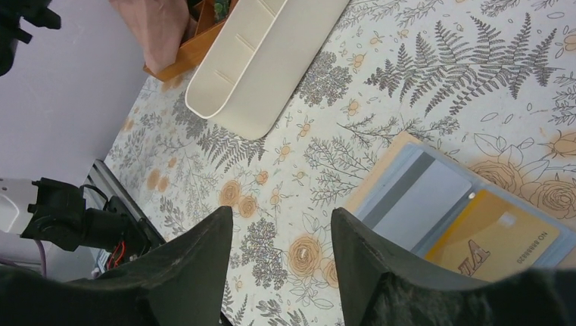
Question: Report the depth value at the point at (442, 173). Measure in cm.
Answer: roughly 25.8 cm

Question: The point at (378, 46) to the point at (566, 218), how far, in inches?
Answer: roughly 9.2 in

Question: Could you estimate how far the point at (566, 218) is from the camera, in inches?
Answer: roughly 8.3 in

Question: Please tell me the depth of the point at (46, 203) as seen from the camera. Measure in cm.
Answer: roughly 44.6 cm

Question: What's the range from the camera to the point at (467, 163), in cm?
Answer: roughly 26.0 cm

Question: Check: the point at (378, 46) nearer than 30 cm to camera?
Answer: no

